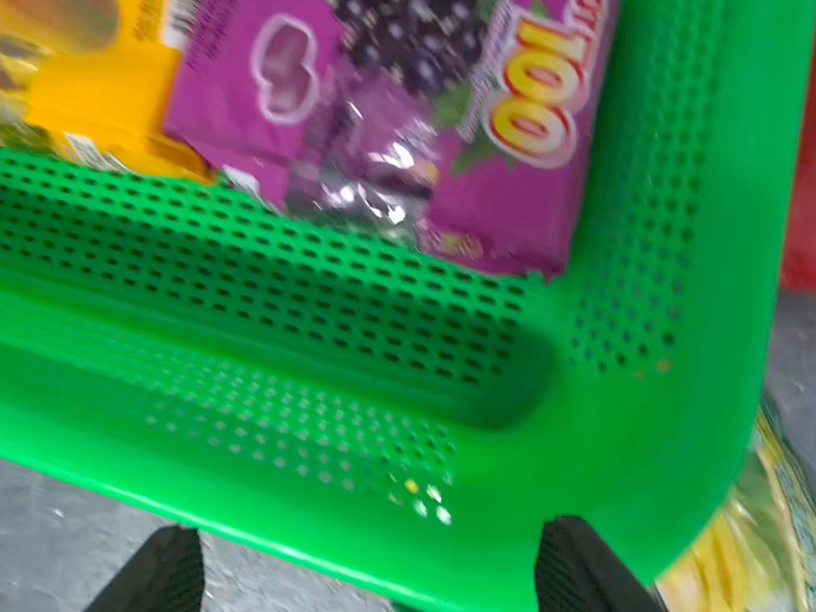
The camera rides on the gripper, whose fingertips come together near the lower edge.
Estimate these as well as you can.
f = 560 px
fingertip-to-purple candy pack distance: 0.155 m
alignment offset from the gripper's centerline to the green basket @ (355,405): 0.007 m to the left and 0.069 m down
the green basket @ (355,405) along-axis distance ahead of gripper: 0.119 m
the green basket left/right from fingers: 0.007 m to the left
